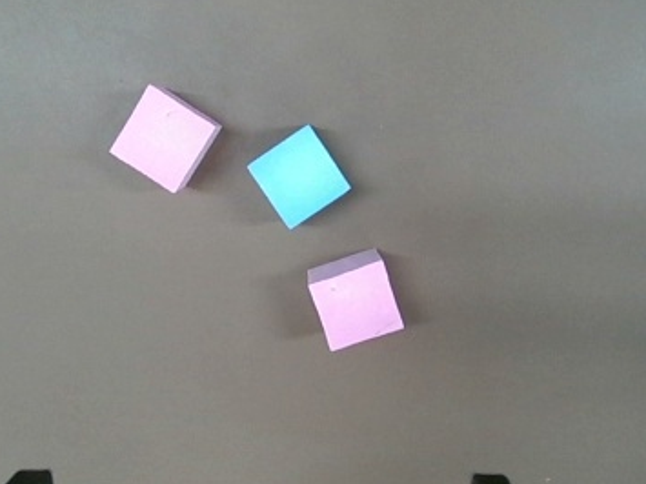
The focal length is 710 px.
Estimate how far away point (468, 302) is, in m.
0.63
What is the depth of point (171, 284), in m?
0.63
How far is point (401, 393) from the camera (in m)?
0.65
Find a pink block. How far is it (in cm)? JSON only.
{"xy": [164, 141], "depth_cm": 55.0}
